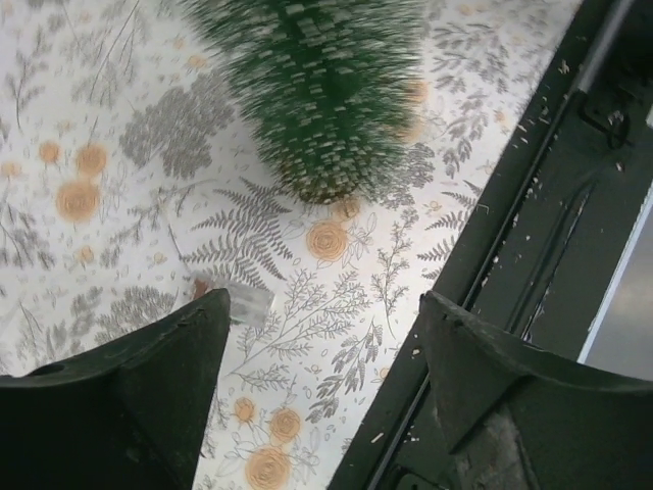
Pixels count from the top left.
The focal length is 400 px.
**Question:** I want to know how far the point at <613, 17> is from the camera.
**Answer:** 46.5 cm.

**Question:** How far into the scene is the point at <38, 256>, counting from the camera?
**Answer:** 36.1 cm.

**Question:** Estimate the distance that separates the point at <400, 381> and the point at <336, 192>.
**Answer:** 19.0 cm.

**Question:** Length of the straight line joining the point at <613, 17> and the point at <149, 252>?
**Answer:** 58.3 cm.

